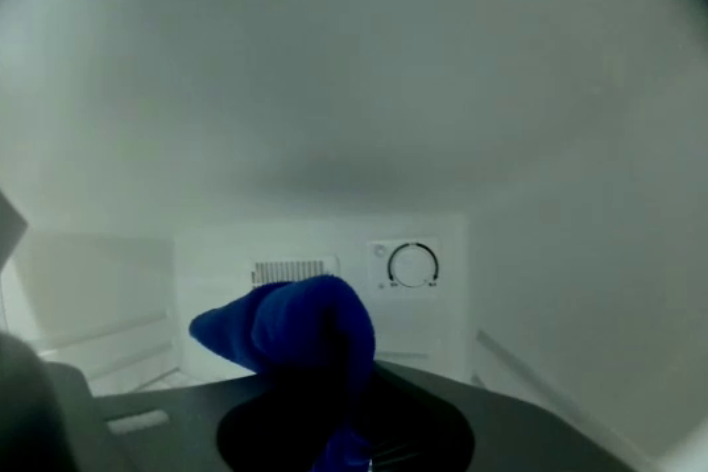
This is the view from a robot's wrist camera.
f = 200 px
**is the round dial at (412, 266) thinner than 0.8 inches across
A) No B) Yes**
A)

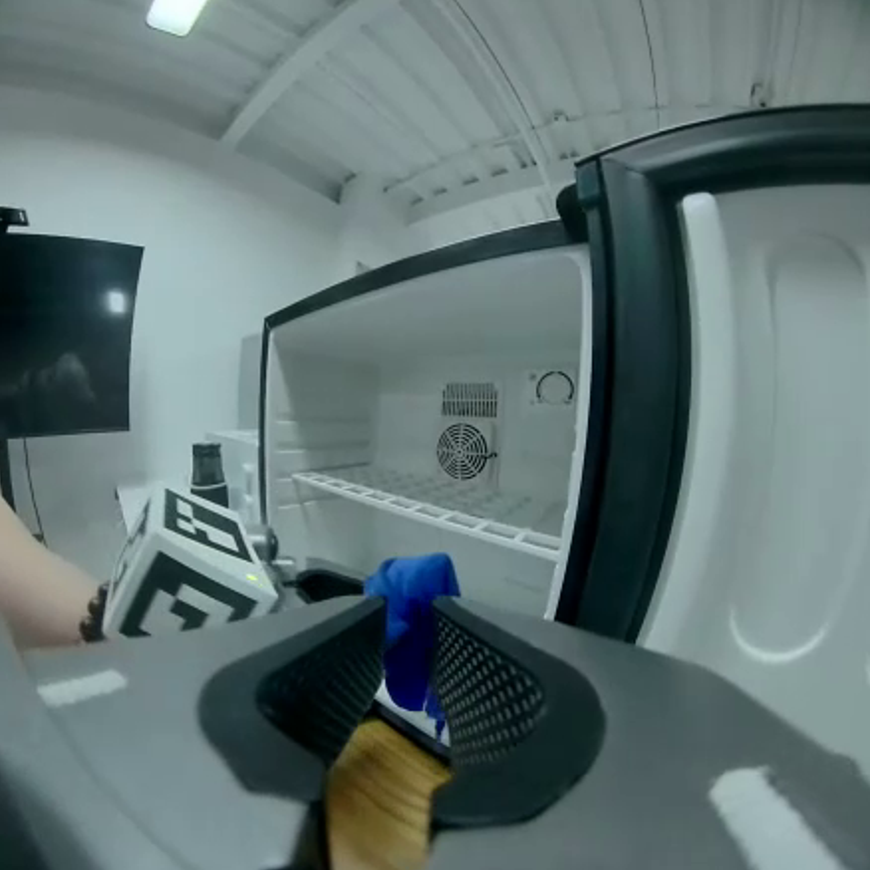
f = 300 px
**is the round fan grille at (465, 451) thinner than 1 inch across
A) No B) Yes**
A)

